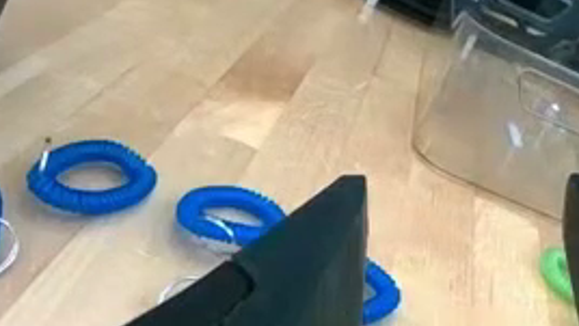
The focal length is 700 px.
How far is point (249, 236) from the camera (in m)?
0.078
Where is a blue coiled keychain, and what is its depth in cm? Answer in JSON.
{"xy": [214, 197], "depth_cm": 34.3}
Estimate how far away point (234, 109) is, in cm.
43.8
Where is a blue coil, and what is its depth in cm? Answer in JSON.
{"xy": [89, 152], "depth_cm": 33.1}
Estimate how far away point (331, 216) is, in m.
0.089
